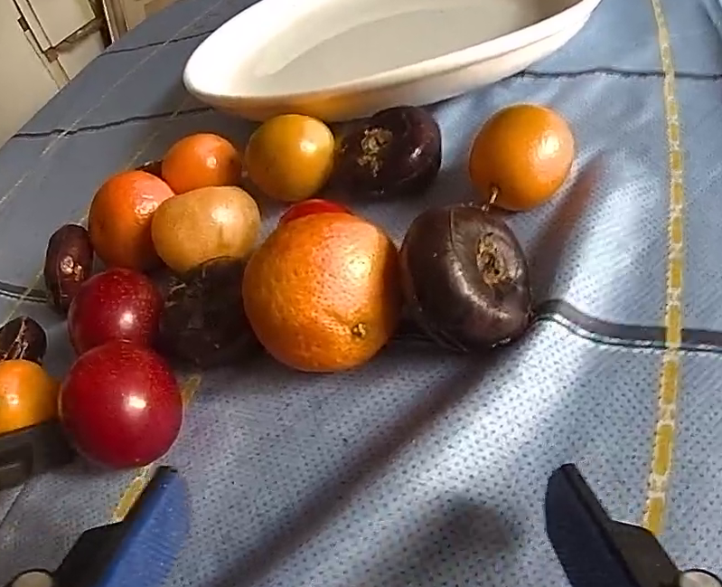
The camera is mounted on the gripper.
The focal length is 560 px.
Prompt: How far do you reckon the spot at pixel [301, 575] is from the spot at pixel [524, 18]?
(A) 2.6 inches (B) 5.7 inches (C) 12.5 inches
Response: (C) 12.5 inches

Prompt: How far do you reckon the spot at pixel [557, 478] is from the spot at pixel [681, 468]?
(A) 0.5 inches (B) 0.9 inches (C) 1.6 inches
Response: (C) 1.6 inches

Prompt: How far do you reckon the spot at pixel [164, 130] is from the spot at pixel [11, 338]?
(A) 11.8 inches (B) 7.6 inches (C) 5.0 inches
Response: (B) 7.6 inches

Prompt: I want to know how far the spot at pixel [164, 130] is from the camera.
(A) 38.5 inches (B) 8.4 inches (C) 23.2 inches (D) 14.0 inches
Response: (D) 14.0 inches

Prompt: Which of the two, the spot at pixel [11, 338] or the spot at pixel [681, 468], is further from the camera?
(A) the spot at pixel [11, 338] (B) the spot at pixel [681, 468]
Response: (A) the spot at pixel [11, 338]

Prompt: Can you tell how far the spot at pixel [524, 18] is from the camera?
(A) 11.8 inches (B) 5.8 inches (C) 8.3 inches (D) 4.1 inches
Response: (A) 11.8 inches

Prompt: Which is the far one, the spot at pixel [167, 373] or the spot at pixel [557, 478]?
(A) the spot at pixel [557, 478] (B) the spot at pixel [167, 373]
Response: (B) the spot at pixel [167, 373]

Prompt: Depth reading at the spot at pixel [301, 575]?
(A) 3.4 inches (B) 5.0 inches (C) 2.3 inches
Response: (B) 5.0 inches

